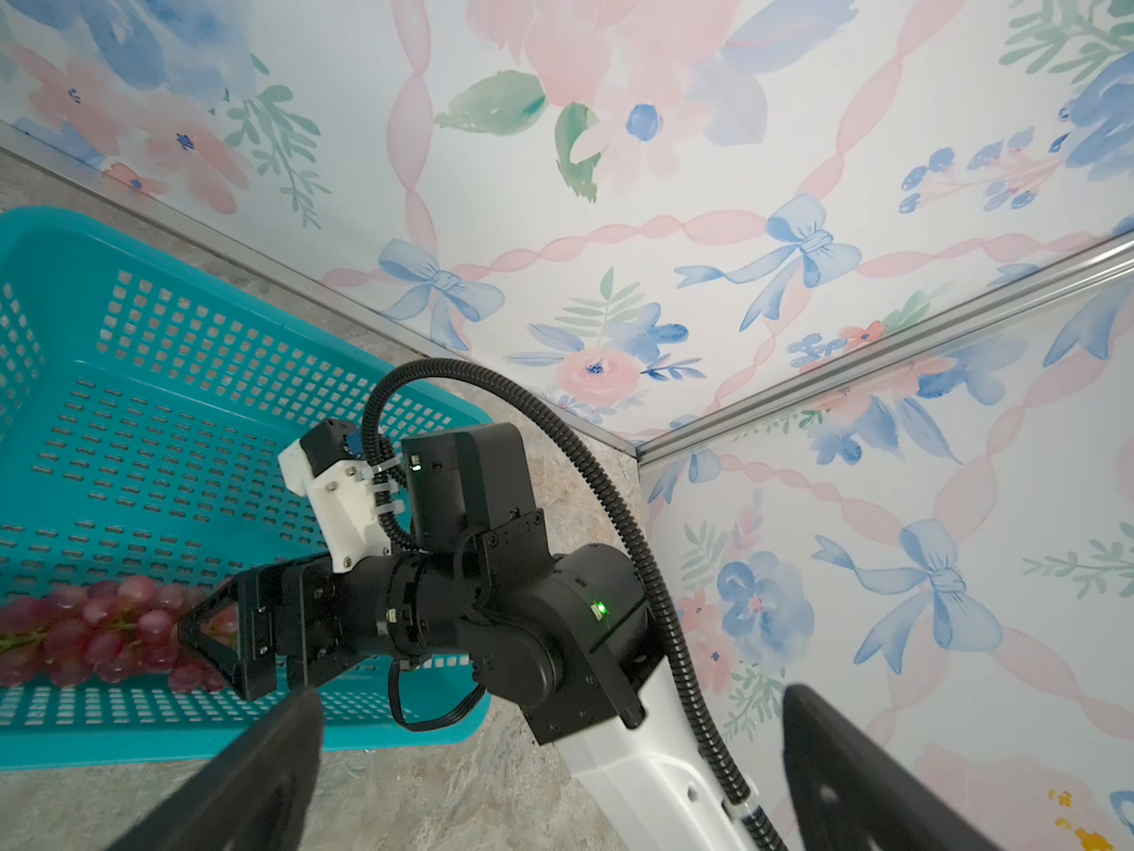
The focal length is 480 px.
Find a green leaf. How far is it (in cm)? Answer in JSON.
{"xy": [500, 104], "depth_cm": 38.3}
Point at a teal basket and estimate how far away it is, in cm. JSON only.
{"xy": [103, 391], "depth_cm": 34.1}
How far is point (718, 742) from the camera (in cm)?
18.8
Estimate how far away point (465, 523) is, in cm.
24.2
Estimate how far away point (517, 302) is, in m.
0.57
